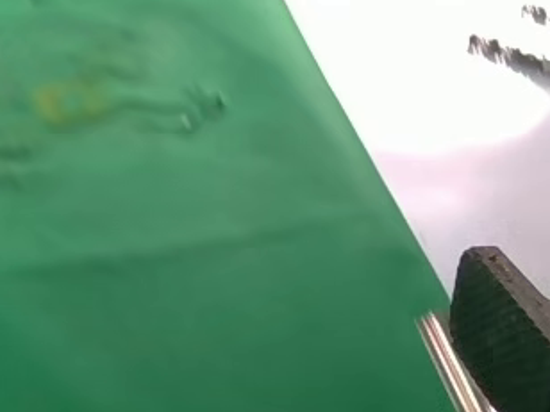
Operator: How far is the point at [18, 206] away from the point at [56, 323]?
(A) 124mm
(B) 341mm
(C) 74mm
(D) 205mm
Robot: C
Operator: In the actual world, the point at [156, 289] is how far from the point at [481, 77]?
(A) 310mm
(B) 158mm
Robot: A
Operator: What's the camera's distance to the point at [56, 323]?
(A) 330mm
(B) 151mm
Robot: A
